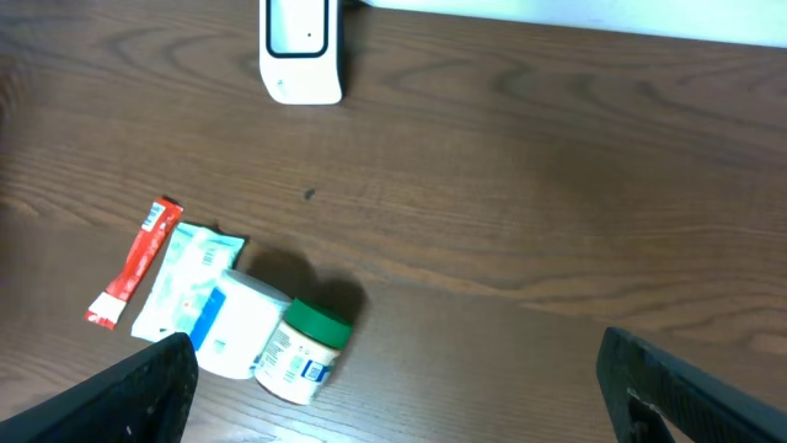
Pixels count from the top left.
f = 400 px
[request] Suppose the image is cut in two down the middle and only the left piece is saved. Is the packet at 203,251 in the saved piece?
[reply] yes
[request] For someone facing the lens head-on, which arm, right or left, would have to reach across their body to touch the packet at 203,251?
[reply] left
